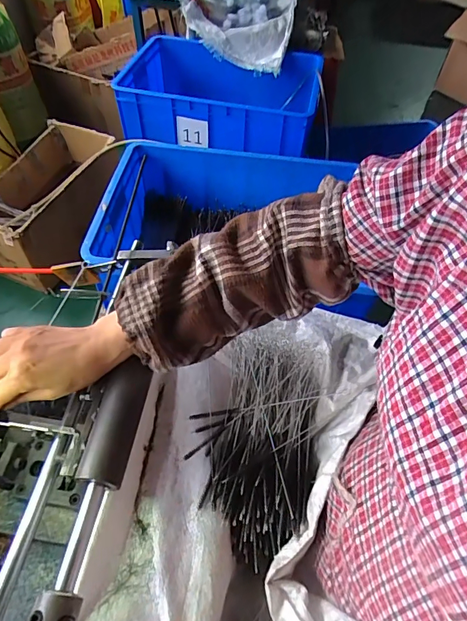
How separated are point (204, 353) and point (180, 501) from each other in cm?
17.0

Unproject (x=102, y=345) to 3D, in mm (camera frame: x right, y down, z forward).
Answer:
(-136, 36, 429)

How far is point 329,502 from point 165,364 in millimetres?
230

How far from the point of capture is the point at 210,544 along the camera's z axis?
0.46 m

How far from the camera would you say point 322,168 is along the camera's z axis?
1030 mm

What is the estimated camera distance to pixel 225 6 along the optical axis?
132.7 centimetres

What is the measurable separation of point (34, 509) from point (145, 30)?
1921 mm

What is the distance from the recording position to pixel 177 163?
40.18 inches

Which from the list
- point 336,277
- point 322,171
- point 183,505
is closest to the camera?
point 336,277

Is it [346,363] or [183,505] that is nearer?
[183,505]

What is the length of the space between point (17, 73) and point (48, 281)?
823mm

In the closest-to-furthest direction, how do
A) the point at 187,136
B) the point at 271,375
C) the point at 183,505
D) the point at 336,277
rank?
1. the point at 336,277
2. the point at 183,505
3. the point at 271,375
4. the point at 187,136

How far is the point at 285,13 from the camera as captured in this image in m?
1.41

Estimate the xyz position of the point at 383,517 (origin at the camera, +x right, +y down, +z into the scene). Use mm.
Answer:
(133, 183, 379)

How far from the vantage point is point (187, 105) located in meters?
1.13

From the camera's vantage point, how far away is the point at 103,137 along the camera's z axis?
146.5 cm

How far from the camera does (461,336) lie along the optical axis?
0.872ft

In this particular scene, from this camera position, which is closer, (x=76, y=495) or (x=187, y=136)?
(x=76, y=495)

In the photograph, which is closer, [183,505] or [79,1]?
[183,505]

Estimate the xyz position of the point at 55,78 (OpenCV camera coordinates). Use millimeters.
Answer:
(-719, -939, 1584)

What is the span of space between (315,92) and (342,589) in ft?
4.18

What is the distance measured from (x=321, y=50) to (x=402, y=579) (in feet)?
5.03

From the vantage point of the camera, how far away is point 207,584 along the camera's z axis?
44.0cm
